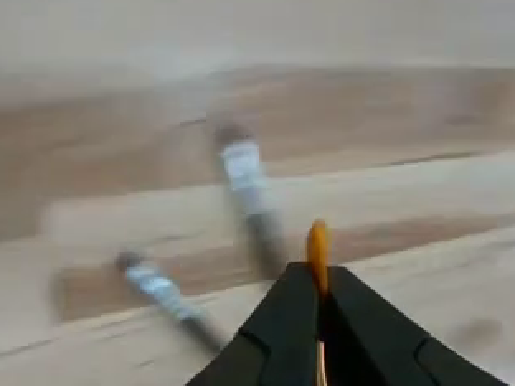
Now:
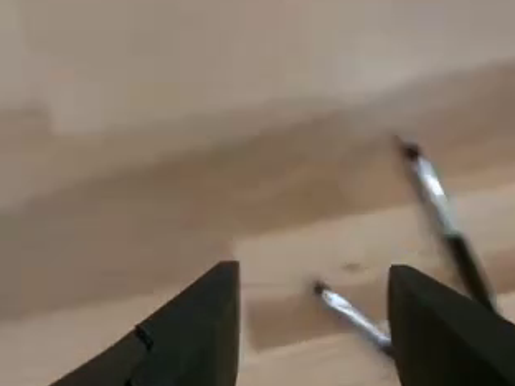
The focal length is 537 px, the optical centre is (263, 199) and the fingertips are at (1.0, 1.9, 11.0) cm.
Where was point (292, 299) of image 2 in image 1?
[103, 269]
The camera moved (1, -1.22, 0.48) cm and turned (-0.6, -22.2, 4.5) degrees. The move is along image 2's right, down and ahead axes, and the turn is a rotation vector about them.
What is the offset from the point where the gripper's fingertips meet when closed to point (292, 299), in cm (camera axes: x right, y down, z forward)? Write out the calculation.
In image 1: (103, 269)
Lens distortion: small
Corrected for the turn = (103, 269) rotated by (0.6, 22.2, -4.5) degrees = (321, 265)
Parallax in y = 265 − 299 = -34 px
Pixels from centre = 265 − 199 = 66 px
Depth = (focal length × move down − pixels from centre × move ahead) / parallax = (537 × (-1.22) − 66 × 0.48) / (-34) = (-655.14 − 31.68) / (-34) = -686.82 / (-34) = 20.2 cm
Right of the camera = (x − centre x) × depth / focal length = (292 − 263) × 20.2 / 537 = 1.1 cm
Down from the camera = (y − centre y) × depth / focal length = (299 − 199) × 20.2 / 537 = 3.8 cm
From the fingertips = (right, down, depth) − fingertips = (1.1, 3.8, 20.2) − (1.0, 1.9, 11.0) = (0.1, 1.9, 9.2) cm
Would closing now pinch that exact spot? no
